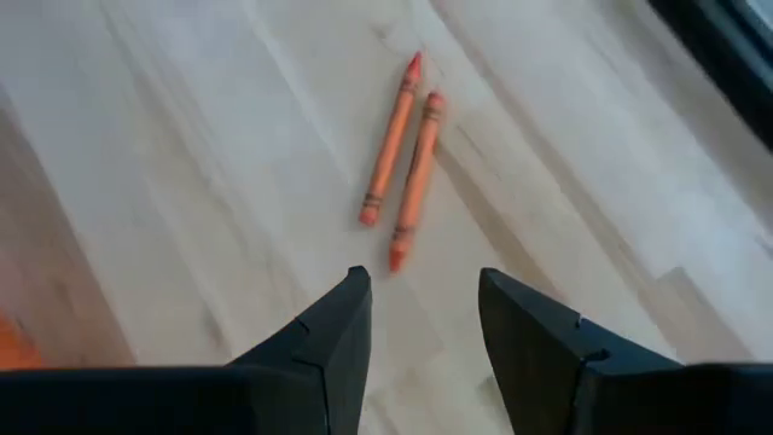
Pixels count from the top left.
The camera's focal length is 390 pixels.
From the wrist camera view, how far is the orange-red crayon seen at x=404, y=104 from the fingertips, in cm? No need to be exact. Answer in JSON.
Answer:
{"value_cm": 11}
